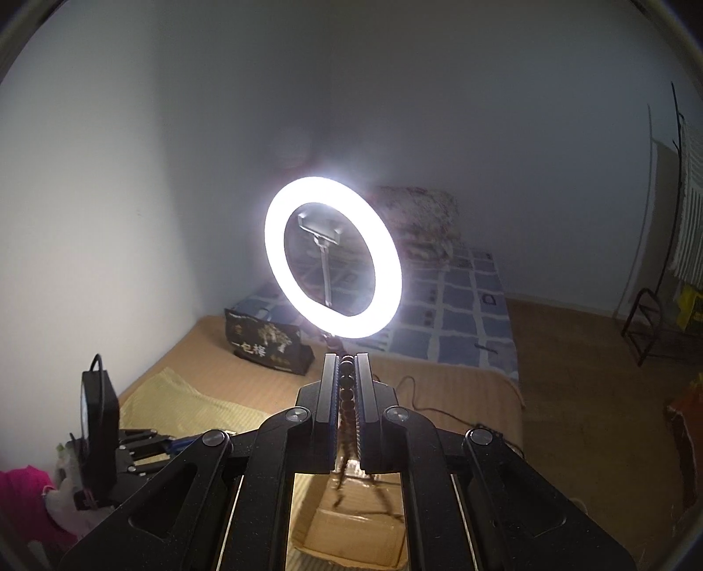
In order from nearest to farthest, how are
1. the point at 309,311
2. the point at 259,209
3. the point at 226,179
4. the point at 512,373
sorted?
1. the point at 309,311
2. the point at 512,373
3. the point at 226,179
4. the point at 259,209

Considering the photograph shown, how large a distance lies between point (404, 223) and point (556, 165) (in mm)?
1054

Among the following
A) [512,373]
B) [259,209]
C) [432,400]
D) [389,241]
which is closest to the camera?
[389,241]

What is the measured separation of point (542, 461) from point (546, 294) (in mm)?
1206

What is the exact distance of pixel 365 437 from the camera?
71 millimetres

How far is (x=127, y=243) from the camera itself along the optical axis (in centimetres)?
53.8

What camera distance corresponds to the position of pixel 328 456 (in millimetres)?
65

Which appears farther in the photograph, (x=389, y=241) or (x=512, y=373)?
(x=512, y=373)

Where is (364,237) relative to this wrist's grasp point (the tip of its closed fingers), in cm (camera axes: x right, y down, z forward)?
(2.1, -10.5, 20.4)

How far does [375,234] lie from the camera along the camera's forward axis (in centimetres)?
32.2

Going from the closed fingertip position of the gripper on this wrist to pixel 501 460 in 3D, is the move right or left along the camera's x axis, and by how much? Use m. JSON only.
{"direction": "right", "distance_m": 0.040}

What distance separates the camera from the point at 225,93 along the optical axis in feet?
2.28

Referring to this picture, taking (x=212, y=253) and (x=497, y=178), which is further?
(x=497, y=178)

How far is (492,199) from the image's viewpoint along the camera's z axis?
1336 millimetres

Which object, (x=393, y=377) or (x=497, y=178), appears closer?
(x=393, y=377)

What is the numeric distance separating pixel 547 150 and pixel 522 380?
1.25 m

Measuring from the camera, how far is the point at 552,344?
1135 millimetres

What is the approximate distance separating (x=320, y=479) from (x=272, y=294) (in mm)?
797

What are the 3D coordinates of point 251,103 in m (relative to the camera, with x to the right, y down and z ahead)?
(-0.373, -0.743, 0.826)

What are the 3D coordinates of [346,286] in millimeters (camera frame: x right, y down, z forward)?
(2, -23, 1083)

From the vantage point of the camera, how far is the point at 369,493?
0.37 meters

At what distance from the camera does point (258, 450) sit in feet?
0.20

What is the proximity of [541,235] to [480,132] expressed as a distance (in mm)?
710

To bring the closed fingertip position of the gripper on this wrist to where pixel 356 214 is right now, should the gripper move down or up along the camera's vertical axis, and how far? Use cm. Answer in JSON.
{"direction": "up", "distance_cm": 13.2}

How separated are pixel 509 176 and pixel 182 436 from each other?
1.79 metres

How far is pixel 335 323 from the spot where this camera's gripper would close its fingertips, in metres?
0.33

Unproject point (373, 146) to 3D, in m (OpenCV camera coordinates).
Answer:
(0.164, -0.880, 1.453)
